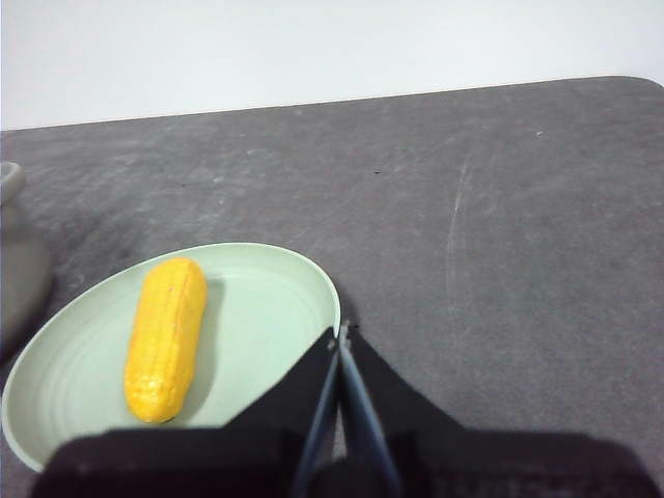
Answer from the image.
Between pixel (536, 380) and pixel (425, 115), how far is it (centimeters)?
~46.6 cm

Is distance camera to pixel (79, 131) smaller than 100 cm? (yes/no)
Yes

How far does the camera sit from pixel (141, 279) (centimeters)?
~36.1 cm

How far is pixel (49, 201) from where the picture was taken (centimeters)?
~55.7 cm

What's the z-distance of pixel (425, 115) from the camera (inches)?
~25.6 in

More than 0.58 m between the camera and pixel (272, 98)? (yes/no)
Yes

